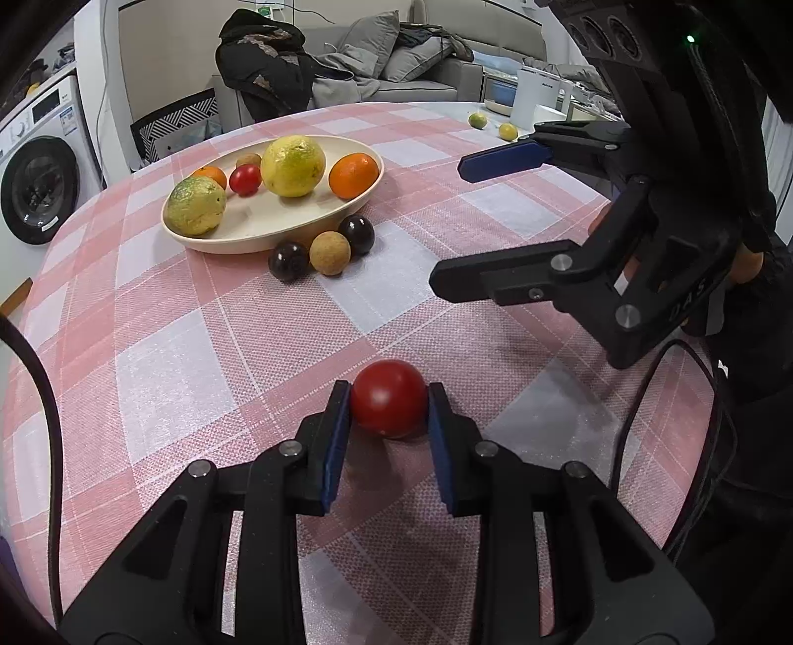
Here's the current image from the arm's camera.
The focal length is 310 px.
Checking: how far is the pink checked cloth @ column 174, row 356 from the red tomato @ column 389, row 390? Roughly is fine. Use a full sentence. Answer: As the crow flies, the pink checked cloth @ column 174, row 356 to the red tomato @ column 389, row 390 is 13 centimeters.
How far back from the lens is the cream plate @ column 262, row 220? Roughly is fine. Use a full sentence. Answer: The cream plate @ column 262, row 220 has a depth from the camera of 22 centimeters.
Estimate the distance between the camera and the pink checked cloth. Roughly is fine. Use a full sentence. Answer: The pink checked cloth lies at roughly 14 centimeters from the camera.
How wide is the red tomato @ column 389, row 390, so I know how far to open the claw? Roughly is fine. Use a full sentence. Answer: Edge to edge, the red tomato @ column 389, row 390 spans 3 centimeters.
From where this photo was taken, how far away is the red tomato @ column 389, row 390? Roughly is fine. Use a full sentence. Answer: The camera is separated from the red tomato @ column 389, row 390 by 11 centimeters.
